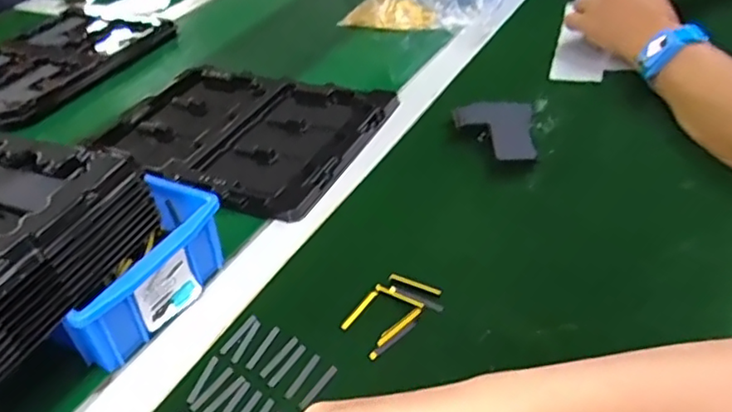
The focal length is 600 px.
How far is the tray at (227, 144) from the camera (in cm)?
62.2
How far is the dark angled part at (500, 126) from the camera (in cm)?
56.6
